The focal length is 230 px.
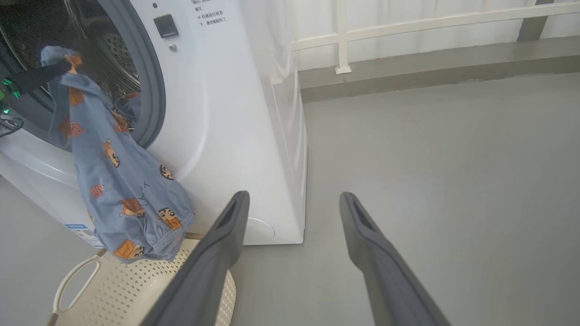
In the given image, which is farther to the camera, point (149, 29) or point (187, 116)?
point (187, 116)

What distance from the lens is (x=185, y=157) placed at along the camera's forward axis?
38.4 centimetres

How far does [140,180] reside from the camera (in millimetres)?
362

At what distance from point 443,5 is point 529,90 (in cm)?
48.1

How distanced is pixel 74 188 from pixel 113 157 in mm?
176

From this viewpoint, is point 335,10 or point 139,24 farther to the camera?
point 335,10

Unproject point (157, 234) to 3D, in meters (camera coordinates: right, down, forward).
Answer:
(-0.235, 0.126, 0.390)

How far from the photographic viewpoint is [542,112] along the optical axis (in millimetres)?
723

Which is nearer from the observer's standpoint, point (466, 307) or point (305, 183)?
point (466, 307)

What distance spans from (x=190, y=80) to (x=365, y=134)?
2.139 feet

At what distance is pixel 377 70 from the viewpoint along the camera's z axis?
108.0cm

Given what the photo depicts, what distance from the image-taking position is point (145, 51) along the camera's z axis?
286mm

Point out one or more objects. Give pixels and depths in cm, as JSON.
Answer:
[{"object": "washing machine", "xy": [231, 109], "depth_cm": 30.6}]

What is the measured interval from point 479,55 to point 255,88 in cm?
118.2

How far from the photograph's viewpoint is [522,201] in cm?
49.8

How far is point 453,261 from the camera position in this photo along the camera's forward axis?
1.414 feet

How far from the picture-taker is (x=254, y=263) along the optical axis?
514 millimetres

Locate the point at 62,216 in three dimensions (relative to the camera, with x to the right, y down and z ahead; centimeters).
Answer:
(-53.9, 12.6, 50.7)
